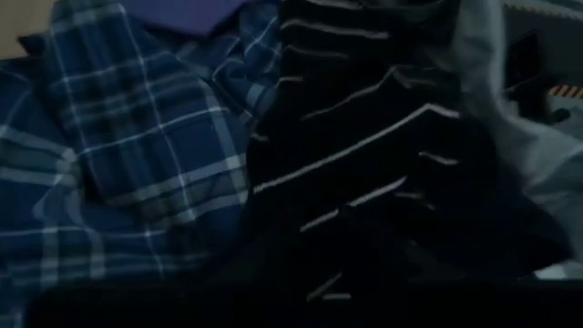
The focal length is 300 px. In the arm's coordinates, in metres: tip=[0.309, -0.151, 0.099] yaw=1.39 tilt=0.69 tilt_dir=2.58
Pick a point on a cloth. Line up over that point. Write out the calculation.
Cloth: pixel (371, 150)
Where the gripper would land: (305, 222)
Gap right in the picture ≈ 0.031 m
Gap up in the picture ≈ 0.034 m
Picture right, in the arm's axes = (cos(yaw), sin(yaw)) = (cos(1.39), sin(1.39)) = (0.180, 0.984)
Picture up, in the arm's axes = (-sin(yaw), cos(yaw)) = (-0.984, 0.180)
Move = gap right × picture right + gap up × picture up = 0.031 × (0.180, 0.984) + 0.034 × (-0.984, 0.180) = (-0.028, 0.037) m
Goal = tip + move = (0.309, -0.151) + (-0.028, 0.037) = (0.281, -0.114) m
Length of the move = √((-0.028)² + 0.037²) = 0.046 m
Already lined up (within 0.02 m)? 0.046 ≥ 0.02, so no
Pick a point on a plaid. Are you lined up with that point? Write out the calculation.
Plaid: pixel (132, 109)
Where the gripper would land: (305, 222)
Gap right in the picture ≈ -0.079 m
Gap up in the picture ≈ 0.053 m
Picture right, in the arm's axes = (cos(yaw), sin(yaw)) = (cos(1.39), sin(1.39)) = (0.180, 0.984)
Picture up, in the arm's axes = (-sin(yaw), cos(yaw)) = (-0.984, 0.180)
Move = gap right × picture right + gap up × picture up = -0.079 × (0.180, 0.984) + 0.053 × (-0.984, 0.180) = (-0.066, -0.068) m
Goal = tip + move = (0.309, -0.151) + (-0.066, -0.068) = (0.243, -0.219) m
Length of the move = √((-0.066)² + (-0.068)²) = 0.095 m
Lined up (within 0.02 m)? 0.095 ≥ 0.02, so no
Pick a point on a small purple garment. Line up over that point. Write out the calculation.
Small purple garment: pixel (191, 17)
Where the gripper would land: (305, 222)
Gap right in the picture ≈ -0.058 m
Gap up in the picture ≈ 0.115 m
Picture right, in the arm's axes = (cos(yaw), sin(yaw)) = (cos(1.39), sin(1.39)) = (0.180, 0.984)
Picture up, in the arm's axes = (-sin(yaw), cos(yaw)) = (-0.984, 0.180)
Move = gap right × picture right + gap up × picture up = -0.058 × (0.180, 0.984) + 0.115 × (-0.984, 0.180) = (-0.124, -0.036) m
Goal = tip + move = (0.309, -0.151) + (-0.124, -0.036) = (0.185, -0.187) m
Length of the move = √((-0.124)² + (-0.036)²) = 0.129 m
Already lined up (within 0.02 m)? 0.129 ≥ 0.02, so no
